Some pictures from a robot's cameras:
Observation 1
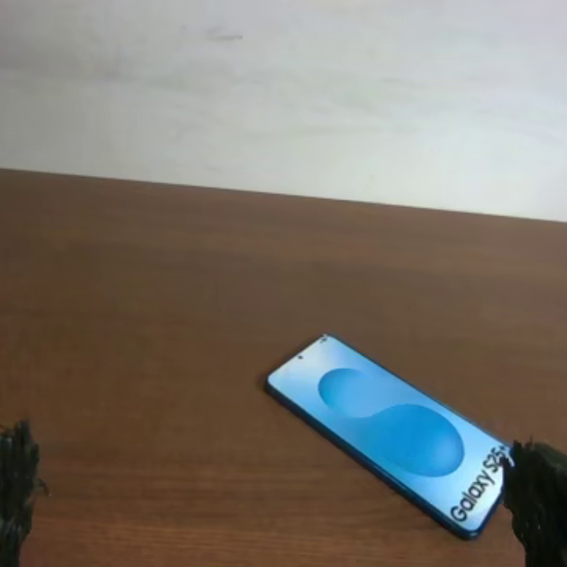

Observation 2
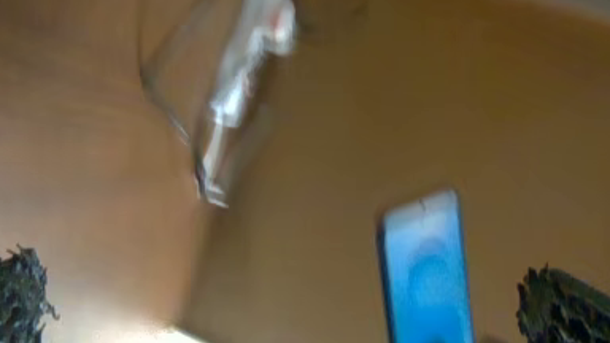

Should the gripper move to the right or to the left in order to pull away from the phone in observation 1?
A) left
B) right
A
